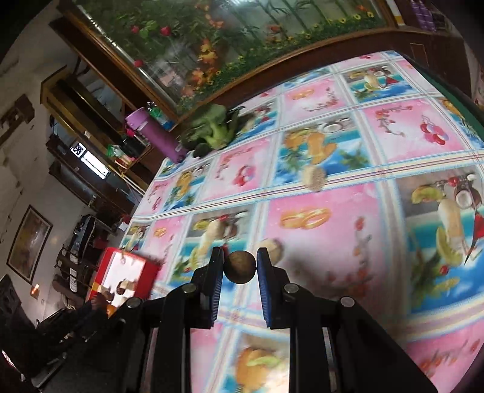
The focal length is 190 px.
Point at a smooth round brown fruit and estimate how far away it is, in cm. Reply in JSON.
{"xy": [240, 267], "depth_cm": 11.1}
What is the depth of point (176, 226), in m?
0.318
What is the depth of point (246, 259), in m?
0.115
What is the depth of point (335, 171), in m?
0.185
